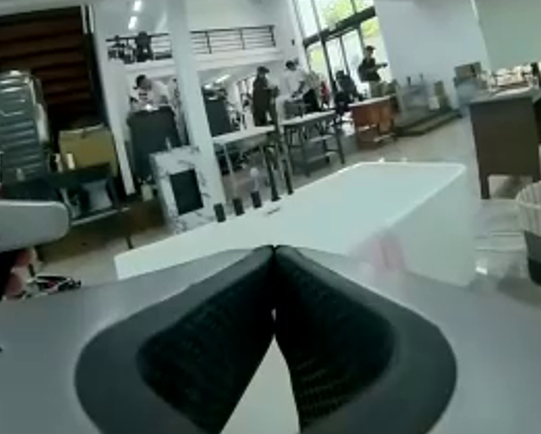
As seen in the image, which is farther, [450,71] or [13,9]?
[450,71]

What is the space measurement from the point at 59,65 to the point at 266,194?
3.298m

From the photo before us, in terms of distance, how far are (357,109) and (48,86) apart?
458.5 cm

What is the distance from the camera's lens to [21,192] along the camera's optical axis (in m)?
2.478

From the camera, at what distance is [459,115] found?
501.3cm

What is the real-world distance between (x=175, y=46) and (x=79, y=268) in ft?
8.338

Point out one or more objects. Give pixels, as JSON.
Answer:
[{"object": "tub", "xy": [322, 206]}]

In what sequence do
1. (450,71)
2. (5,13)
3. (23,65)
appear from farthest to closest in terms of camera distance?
(450,71), (23,65), (5,13)

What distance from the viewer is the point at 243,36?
4927mm

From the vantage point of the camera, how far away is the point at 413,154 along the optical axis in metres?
3.915

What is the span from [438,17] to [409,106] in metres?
1.710

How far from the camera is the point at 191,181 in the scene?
10.441 ft

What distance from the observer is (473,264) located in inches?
57.69

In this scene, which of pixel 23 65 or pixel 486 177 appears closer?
pixel 486 177

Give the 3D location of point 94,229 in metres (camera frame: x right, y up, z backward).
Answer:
(-1.901, -0.226, -3.317)

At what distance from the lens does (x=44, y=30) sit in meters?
2.909

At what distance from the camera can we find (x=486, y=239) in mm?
1745

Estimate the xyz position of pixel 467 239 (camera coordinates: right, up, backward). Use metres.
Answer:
(0.914, -0.157, -1.393)
